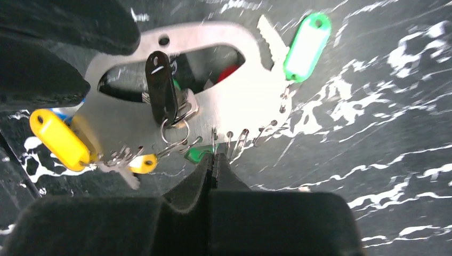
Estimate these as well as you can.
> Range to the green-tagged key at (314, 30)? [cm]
16.0 cm
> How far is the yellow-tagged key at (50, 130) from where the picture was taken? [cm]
15.1 cm
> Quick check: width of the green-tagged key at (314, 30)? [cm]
2.2 cm
